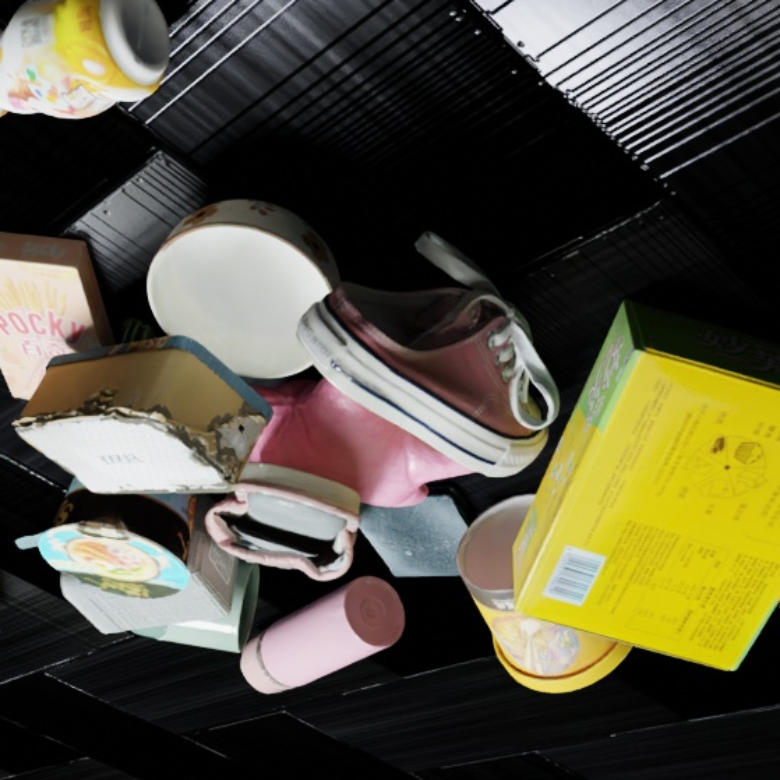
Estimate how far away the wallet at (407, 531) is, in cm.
103.1
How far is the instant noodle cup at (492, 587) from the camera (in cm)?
97.2
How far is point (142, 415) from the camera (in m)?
0.781
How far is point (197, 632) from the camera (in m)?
1.102
